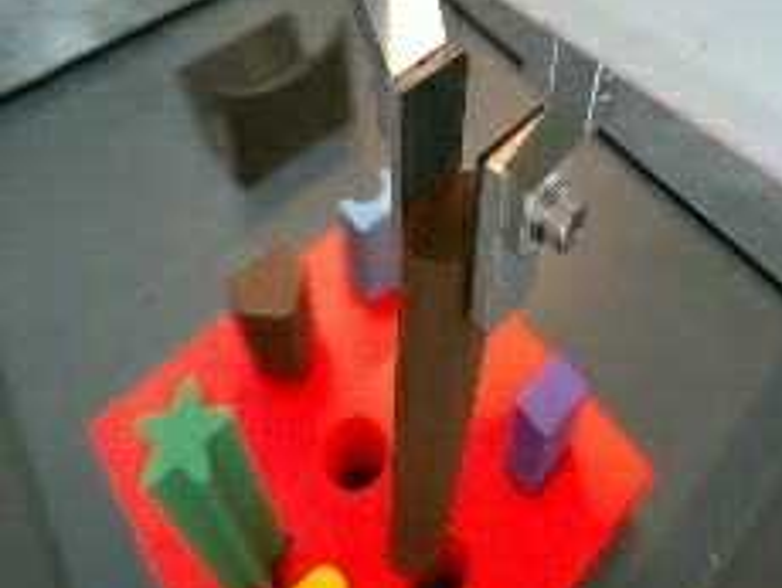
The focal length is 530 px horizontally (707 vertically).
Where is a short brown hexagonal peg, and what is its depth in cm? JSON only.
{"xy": [270, 297], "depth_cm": 28.1}
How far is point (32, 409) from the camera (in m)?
0.366
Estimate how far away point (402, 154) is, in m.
0.130
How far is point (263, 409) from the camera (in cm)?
31.0
